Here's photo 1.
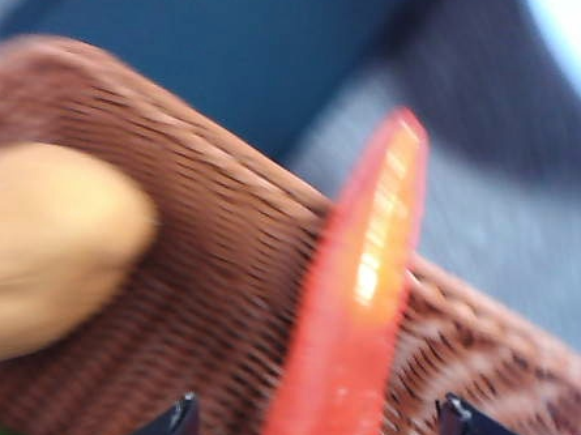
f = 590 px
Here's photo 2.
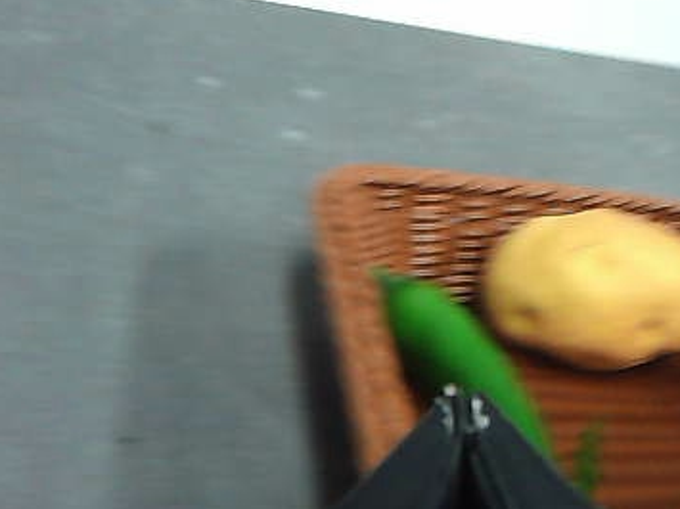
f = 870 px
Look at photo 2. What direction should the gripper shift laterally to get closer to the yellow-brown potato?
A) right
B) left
A
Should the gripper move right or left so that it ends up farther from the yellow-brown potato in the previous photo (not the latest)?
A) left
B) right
B
